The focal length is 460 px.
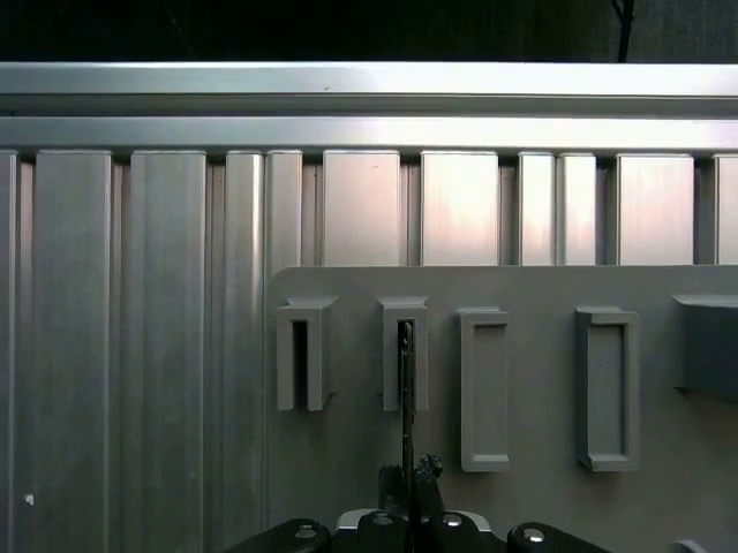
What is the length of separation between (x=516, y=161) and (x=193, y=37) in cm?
104.7

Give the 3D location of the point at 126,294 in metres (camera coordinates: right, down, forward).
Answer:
(-0.098, 0.005, 0.185)

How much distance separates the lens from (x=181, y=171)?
0.184m

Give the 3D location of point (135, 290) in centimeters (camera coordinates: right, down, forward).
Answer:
(-9.4, 0.3, 18.5)

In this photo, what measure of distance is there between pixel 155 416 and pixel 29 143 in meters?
0.122

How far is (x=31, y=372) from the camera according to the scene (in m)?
0.184

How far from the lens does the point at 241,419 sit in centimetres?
18.3

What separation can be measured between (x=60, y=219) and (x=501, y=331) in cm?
18.0

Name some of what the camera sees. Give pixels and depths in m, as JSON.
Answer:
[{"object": "bare table slats", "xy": [138, 346], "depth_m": 0.184}]

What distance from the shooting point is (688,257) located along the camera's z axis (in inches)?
7.19

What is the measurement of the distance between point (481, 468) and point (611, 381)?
0.190ft

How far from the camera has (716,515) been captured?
0.583 ft

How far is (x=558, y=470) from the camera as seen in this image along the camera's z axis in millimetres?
177

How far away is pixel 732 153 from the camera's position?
183 mm

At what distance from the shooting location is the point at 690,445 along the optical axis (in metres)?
0.177
